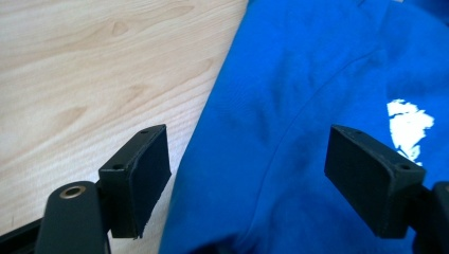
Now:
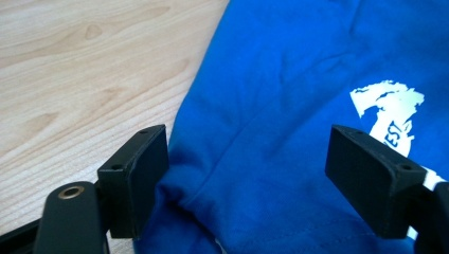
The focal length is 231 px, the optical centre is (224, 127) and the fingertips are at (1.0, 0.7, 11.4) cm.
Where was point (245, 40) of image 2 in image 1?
[268, 43]
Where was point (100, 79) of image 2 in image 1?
[126, 76]
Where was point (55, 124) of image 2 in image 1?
[84, 118]
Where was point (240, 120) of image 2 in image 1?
[265, 124]
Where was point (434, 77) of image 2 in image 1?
out of view
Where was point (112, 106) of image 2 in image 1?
[138, 102]
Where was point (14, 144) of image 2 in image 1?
[46, 136]
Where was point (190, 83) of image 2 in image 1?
[212, 83]
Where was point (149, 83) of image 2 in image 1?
[174, 81]
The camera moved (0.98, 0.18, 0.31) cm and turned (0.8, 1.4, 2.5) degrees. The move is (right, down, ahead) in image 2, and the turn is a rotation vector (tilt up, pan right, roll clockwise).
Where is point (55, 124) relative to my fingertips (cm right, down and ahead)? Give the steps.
In image 1: (84, 118)
Lens distortion: small
Without the rotation = (84, 118) rotated by (-0.8, -1.4, -2.5) degrees = (76, 127)
Disparity in x = 76 - 55 = 21 px
Pixels from centre = 76 - 224 = -148 px
Depth = (focal length * move right - pixels from centre * move ahead) / disparity = (231 * 0.98 - (-148) * 0.31) / 21 = (226.38 - (-45.88)) / 21 = 272.26 / 21 = 13.0 cm
Right of the camera = (x - centre x) * depth / focal length = (55 - 224) * 13.0 / 231 = -9.5 cm
Down from the camera = (y - centre y) * depth / focal length = (124 - 127) * 13.0 / 231 = -0.2 cm
From the fingertips = (right, down, depth) - fingertips = (-9.5, -0.2, 13.0) - (1.0, 0.7, 11.4) = (-10.5, -0.9, 1.6) cm
Is that point where the fingertips would close? no
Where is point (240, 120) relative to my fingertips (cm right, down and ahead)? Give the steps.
In image 1: (265, 124)
Lens distortion: small
Without the rotation = (265, 124) rotated by (-0.8, -1.4, -2.5) degrees = (259, 126)
Disparity in x = 259 - 240 = 19 px
Pixels from centre = 259 - 224 = 35 px
Depth = (focal length * move right - pixels from centre * move ahead) / disparity = (231 * 0.98 - 35 * 0.31) / 19 = (226.38 - 10.85) / 19 = 215.53 / 19 = 11.3 cm
Right of the camera = (x - centre x) * depth / focal length = (240 - 224) * 11.3 / 231 = 0.8 cm
Down from the camera = (y - centre y) * depth / focal length = (120 - 127) * 11.3 / 231 = -0.3 cm
From the fingertips = (right, down, depth) - fingertips = (0.8, -0.3, 11.3) - (1.0, 0.7, 11.4) = (-0.2, -1.0, -0.1) cm
Is that point where the fingertips would close? maybe
